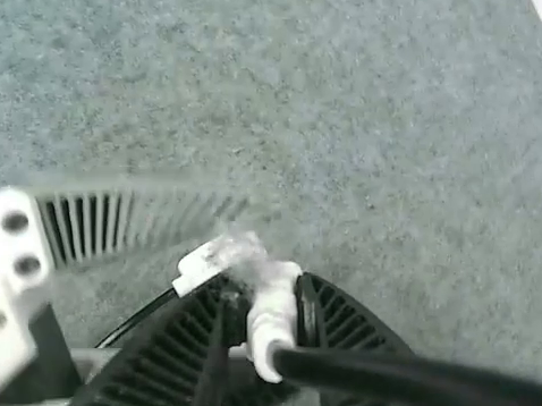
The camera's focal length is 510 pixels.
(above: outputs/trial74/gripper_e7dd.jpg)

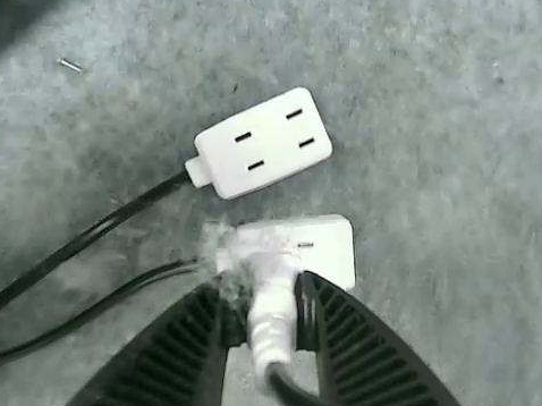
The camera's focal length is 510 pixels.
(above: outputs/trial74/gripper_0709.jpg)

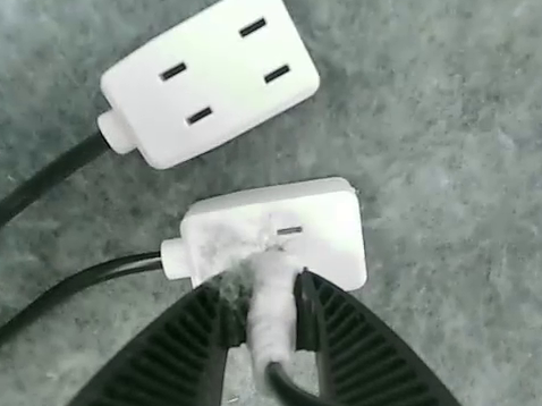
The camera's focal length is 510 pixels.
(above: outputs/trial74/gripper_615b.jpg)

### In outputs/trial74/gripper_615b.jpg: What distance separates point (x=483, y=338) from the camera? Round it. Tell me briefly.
The depth at point (x=483, y=338) is 17 cm.

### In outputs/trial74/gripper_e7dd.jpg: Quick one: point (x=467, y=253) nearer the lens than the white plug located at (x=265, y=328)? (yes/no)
No.

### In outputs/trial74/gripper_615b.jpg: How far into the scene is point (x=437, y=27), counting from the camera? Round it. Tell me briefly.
Point (x=437, y=27) sits 14 cm from the camera.

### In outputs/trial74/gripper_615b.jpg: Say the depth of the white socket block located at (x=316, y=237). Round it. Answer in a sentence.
Seen from the camera, the white socket block located at (x=316, y=237) lies at a depth of 15 cm.

